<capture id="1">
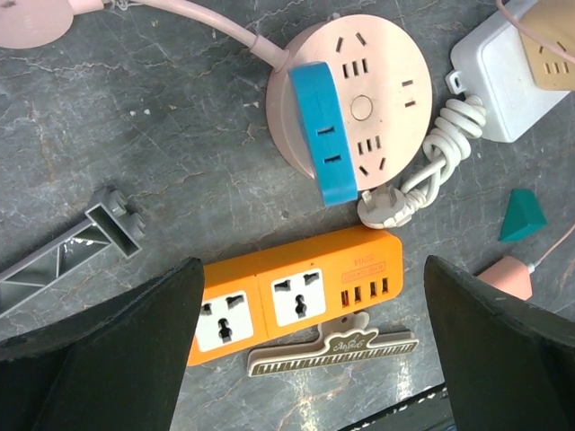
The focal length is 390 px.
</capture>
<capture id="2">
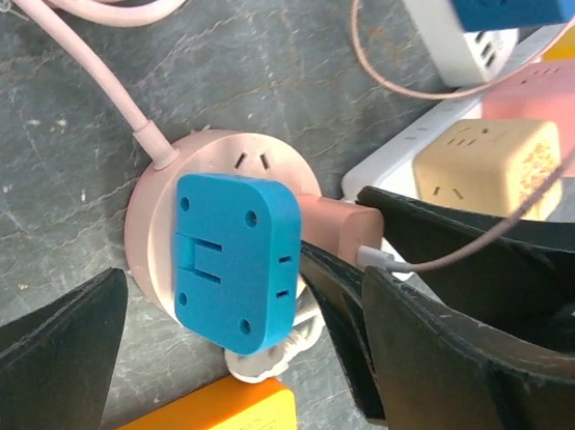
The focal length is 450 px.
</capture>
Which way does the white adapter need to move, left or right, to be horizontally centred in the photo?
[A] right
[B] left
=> [B]
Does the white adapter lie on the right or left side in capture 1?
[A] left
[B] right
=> [B]
